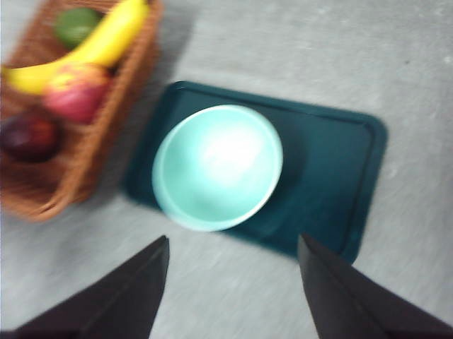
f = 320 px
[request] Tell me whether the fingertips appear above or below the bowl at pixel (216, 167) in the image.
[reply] below
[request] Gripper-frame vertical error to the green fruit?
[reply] up: 9.9 cm
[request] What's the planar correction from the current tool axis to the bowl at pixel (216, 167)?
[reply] left: 1.7 cm, then down: 5.6 cm
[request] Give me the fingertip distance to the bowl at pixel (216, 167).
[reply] 23.7 cm
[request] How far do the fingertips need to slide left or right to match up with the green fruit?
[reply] left: 20.3 cm
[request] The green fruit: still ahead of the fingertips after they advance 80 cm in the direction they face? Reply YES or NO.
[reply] NO
